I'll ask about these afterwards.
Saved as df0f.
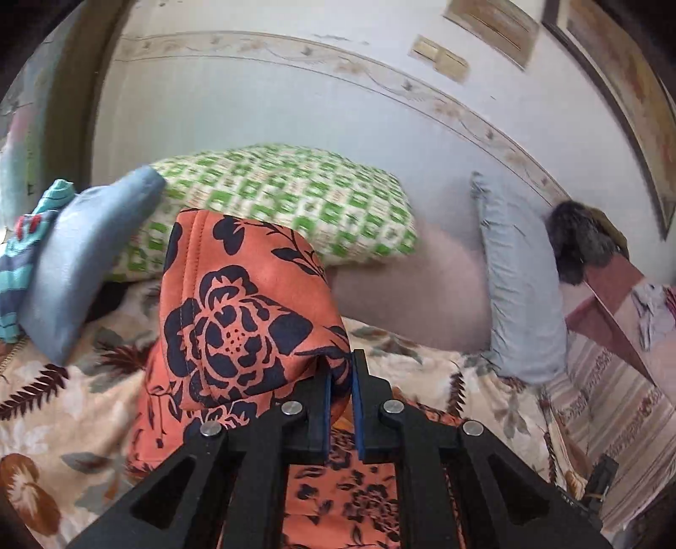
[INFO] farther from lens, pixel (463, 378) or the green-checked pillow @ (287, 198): pixel (463, 378)
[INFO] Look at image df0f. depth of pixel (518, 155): 0.622 m
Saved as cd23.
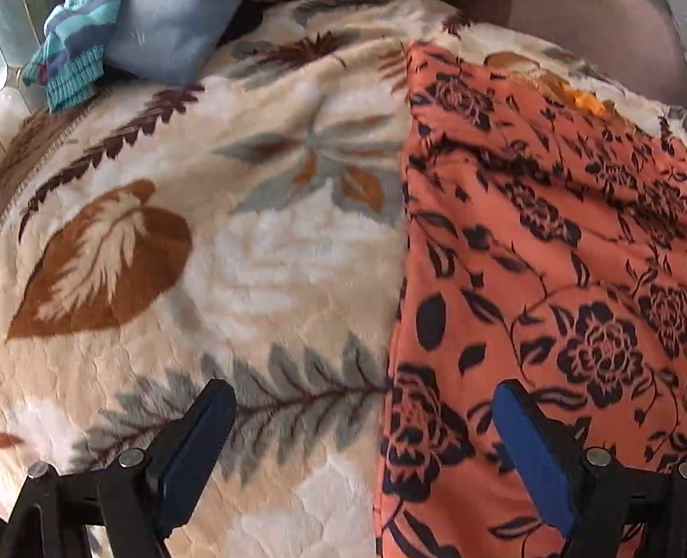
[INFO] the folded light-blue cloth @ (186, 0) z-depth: 0.282 m
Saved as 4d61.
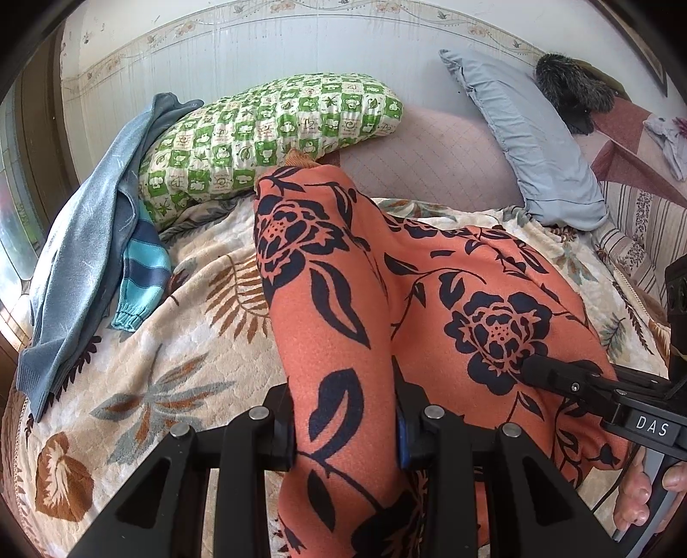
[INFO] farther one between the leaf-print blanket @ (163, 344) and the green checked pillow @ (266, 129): the green checked pillow
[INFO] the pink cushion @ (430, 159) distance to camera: 0.489 m
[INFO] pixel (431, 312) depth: 0.146 m
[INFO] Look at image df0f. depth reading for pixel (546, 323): 0.527 m
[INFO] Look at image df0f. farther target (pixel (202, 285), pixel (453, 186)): pixel (453, 186)
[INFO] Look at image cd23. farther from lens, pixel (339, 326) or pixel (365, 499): pixel (339, 326)
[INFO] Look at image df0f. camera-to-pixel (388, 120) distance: 0.599 m
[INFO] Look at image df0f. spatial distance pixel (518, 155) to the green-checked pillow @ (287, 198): 0.786 m
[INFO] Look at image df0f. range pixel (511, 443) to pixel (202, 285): 0.629 m
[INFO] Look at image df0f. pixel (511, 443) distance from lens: 0.400 m
